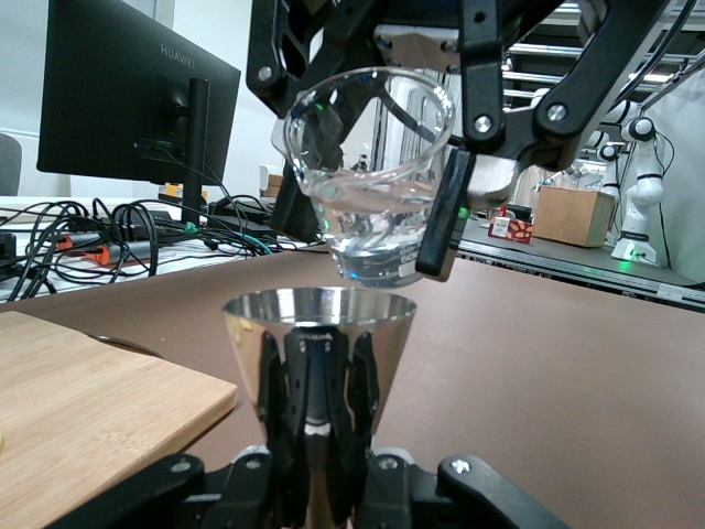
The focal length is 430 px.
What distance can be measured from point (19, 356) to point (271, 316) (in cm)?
29.0

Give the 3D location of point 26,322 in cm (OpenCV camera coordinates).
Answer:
(-28.3, 4.6, 36.3)

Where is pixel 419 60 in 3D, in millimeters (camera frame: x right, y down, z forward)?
(27, -89, 180)

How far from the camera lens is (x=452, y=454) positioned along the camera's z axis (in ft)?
1.011

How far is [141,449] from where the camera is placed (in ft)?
0.781

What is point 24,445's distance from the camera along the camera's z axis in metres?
0.223

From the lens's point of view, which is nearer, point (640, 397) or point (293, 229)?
point (293, 229)

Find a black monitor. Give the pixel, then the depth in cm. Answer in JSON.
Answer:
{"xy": [121, 99], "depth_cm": 80.1}

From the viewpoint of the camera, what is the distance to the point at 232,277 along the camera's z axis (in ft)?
2.191

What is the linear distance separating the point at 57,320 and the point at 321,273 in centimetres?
44.2

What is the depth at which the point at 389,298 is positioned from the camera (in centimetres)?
13.4

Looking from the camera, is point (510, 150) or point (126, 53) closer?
point (510, 150)

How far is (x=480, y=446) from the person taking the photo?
0.325m

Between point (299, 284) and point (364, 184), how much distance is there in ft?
1.822

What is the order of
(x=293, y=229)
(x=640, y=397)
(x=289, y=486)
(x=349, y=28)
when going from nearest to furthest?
(x=289, y=486) → (x=349, y=28) → (x=293, y=229) → (x=640, y=397)

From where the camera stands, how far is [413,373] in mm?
434

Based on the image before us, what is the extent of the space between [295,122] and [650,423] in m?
0.447

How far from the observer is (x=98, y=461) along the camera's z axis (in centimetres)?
22.3
